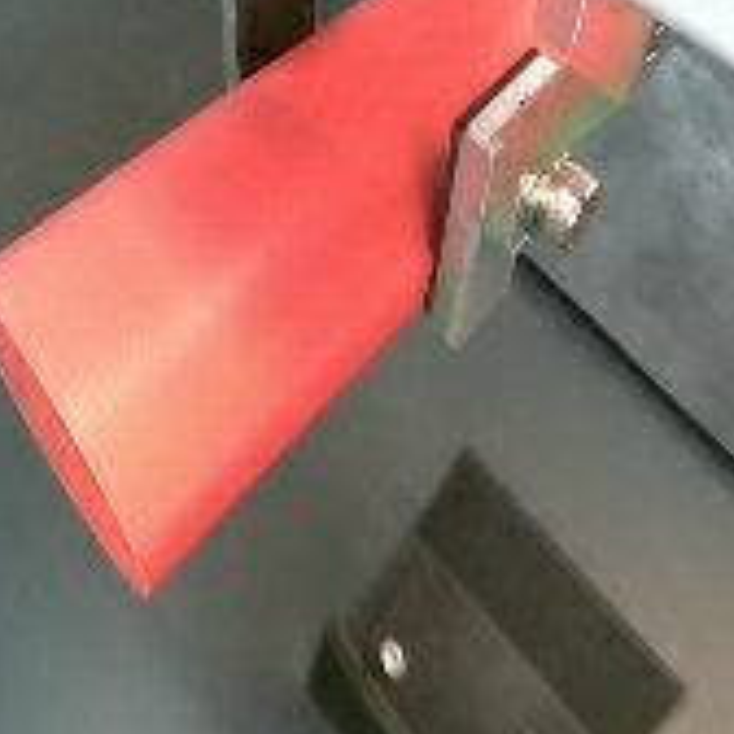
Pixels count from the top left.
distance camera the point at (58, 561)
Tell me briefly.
Estimated at 0.311 metres.

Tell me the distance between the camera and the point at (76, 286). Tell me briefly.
The depth is 0.106 metres.

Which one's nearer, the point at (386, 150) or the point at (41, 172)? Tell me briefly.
The point at (386, 150) is closest.

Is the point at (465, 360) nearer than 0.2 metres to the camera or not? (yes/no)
no

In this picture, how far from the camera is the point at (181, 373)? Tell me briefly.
Its depth is about 0.108 metres.

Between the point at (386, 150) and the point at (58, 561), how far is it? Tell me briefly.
Roughly 0.250 metres.

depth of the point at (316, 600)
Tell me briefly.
0.325 metres.

